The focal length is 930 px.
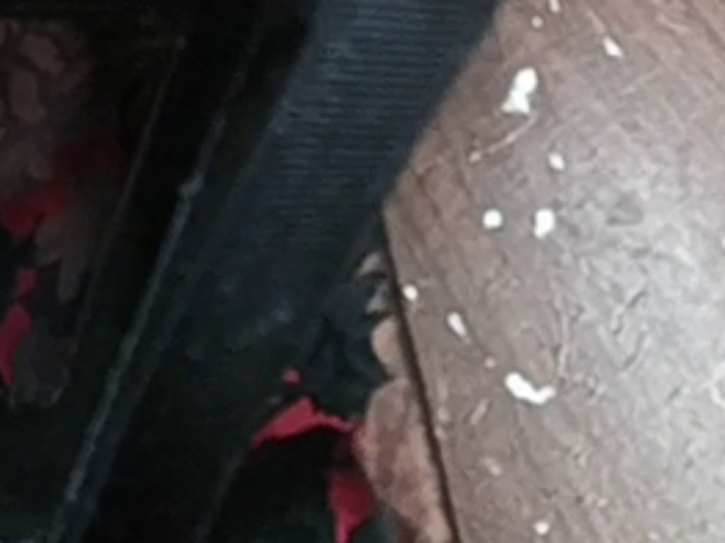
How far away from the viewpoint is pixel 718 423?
0.378 feet

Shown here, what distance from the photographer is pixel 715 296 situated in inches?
4.81

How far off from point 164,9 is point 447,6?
0.053 ft

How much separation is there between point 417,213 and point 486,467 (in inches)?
1.49

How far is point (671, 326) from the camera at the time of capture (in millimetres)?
121

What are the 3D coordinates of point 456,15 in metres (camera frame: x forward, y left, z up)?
(0.050, -0.005, 0.014)

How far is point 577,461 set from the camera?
0.12 meters

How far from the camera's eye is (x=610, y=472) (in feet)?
0.38

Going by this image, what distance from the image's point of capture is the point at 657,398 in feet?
0.39

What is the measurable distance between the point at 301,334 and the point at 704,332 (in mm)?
79

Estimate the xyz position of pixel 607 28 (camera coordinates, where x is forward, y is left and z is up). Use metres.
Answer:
(0.141, -0.039, 0.039)

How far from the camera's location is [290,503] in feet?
0.24

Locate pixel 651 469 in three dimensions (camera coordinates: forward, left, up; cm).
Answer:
(11.4, -3.8, -2.5)

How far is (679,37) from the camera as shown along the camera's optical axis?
0.457 feet

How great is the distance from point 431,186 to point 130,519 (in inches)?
3.24

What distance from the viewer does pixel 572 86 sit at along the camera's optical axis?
13.8 cm
